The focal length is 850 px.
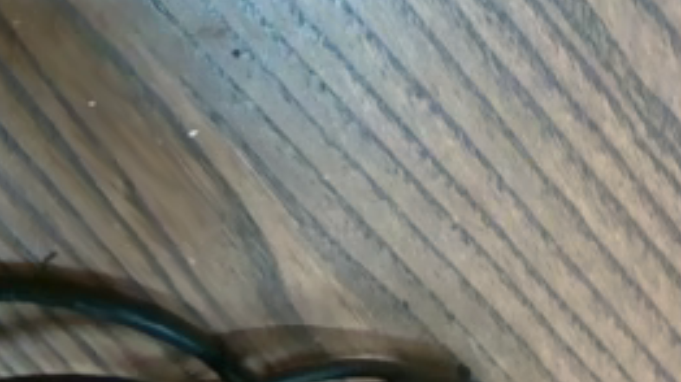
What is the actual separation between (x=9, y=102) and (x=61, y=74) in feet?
0.034

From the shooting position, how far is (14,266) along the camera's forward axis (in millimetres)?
151

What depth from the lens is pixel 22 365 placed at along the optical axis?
0.519 ft

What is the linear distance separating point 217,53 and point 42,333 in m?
0.064

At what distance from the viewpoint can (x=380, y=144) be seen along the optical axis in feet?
0.565

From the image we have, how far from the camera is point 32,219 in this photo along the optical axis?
14.9 cm

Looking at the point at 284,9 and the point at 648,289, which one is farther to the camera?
the point at 648,289

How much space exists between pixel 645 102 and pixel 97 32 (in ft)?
0.393

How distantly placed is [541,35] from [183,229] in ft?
0.270

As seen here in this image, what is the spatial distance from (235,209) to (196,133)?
18mm

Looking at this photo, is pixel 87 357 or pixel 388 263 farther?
pixel 388 263

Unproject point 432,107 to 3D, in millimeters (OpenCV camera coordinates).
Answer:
(18, -17, 174)

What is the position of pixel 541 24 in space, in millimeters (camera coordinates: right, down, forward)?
(39, -33, 177)

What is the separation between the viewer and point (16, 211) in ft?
0.484

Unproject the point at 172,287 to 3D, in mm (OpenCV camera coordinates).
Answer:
(-34, 19, 165)

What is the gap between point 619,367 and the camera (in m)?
0.221

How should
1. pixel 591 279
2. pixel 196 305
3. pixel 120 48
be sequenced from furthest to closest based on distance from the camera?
1. pixel 591 279
2. pixel 196 305
3. pixel 120 48

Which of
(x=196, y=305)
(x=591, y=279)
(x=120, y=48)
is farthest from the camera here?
(x=591, y=279)

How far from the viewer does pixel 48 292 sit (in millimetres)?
154

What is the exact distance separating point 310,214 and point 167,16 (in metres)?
0.049

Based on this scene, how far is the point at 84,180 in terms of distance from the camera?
0.151m

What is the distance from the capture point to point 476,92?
0.177m

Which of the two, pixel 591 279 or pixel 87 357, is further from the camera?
pixel 591 279
